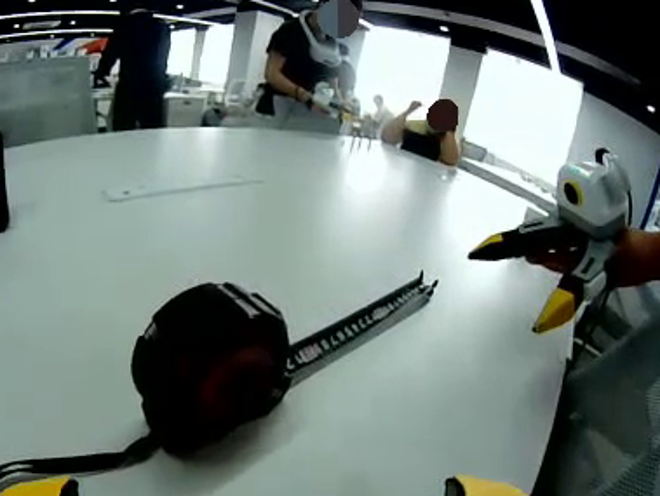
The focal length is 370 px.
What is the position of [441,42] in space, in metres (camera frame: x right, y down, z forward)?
(1.855, -3.311, 5.036)

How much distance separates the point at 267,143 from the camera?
3.716 feet

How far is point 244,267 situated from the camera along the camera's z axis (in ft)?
1.262

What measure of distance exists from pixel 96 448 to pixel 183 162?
68.1cm

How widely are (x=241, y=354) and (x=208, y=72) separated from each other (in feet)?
23.014

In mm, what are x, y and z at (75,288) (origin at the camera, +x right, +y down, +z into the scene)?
(-232, 29, 279)

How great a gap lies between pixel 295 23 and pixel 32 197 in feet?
4.841

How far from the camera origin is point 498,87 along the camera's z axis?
187.29 inches

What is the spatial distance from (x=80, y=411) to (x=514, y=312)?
51.2 cm

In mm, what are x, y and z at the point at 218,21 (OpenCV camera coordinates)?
(-1828, -4329, 5720)

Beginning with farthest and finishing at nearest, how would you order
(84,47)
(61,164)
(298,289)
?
(84,47)
(61,164)
(298,289)

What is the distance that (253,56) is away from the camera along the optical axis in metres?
5.557

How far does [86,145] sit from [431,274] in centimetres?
87.6

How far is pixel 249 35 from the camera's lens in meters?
5.418

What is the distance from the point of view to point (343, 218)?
2.011 feet

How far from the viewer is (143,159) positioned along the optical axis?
716mm

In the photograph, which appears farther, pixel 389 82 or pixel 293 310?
pixel 389 82

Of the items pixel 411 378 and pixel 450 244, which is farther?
pixel 450 244

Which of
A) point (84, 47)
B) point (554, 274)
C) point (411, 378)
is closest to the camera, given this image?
point (411, 378)

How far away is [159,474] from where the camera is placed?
15.5 cm

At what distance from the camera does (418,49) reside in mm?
5276

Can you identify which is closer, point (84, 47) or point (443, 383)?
point (443, 383)

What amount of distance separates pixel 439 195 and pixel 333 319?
2.714ft
